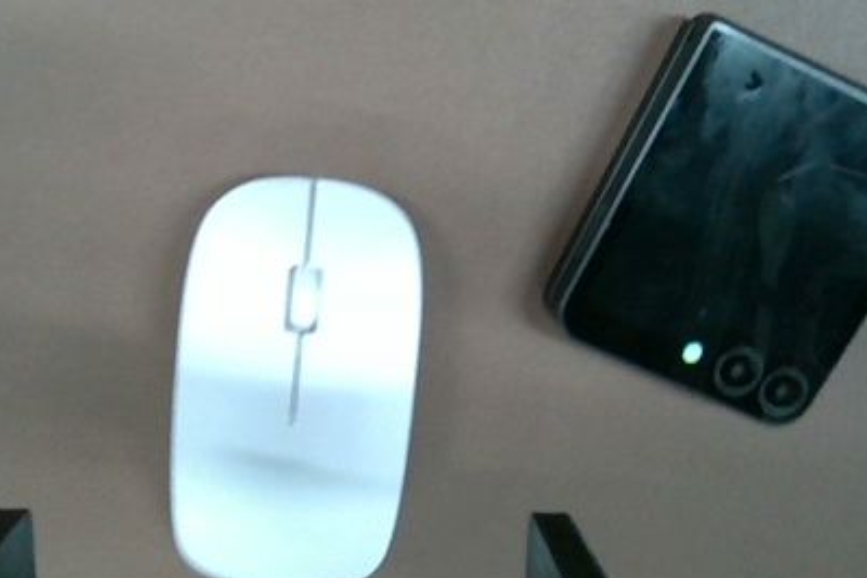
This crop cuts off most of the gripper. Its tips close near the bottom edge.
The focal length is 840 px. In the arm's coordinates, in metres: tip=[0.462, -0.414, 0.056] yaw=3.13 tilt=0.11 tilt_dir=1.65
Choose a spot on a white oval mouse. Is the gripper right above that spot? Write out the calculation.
White oval mouse: at (295, 384)
Where the gripper would land: (290, 472)
Offset right in the picture ≈ 0.003 m
Offset up in the picture ≈ 0.024 m
Picture right, in the arm's axes = (cos(yaw), sin(yaw)) = (cos(3.13), sin(3.13)) = (-1.000, 0.012)
Picture up, in the arm's axes = (-sin(yaw), cos(yaw)) = (-0.012, -1.000)
Move = offset right · picture right + offset up · picture up = 0.003 · (-1.000, 0.012) + 0.024 · (-0.012, -1.000) = (-0.003, -0.024) m
Goal = tip + move = (0.462, -0.414) + (-0.003, -0.024) = (0.459, -0.438) m
Distance to move = √((-0.003)² + (-0.024)²) = 0.024 m
Lined up (within 0.02 m)? 0.024 ≥ 0.02, so no
